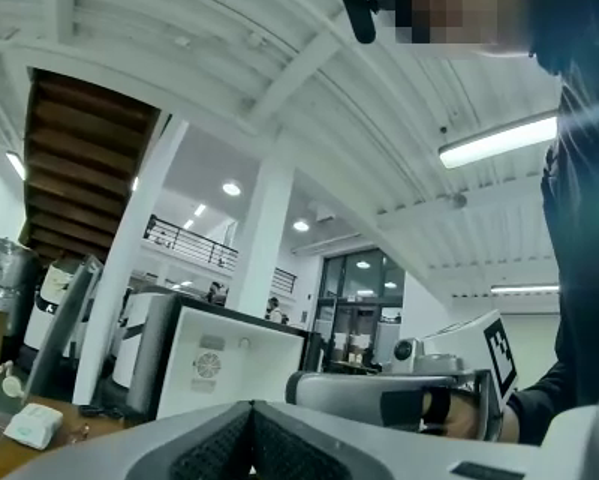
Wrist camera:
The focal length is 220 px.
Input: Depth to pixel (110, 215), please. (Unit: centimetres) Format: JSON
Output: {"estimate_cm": 215.1}
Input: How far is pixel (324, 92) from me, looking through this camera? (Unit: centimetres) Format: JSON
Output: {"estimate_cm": 174.0}
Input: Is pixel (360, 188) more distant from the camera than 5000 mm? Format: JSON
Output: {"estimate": false}
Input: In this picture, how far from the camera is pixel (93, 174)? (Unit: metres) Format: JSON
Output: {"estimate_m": 1.826}
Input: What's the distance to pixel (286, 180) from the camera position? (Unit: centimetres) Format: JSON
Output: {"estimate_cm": 196.7}
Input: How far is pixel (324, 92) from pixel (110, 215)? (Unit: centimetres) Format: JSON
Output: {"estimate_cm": 257.2}
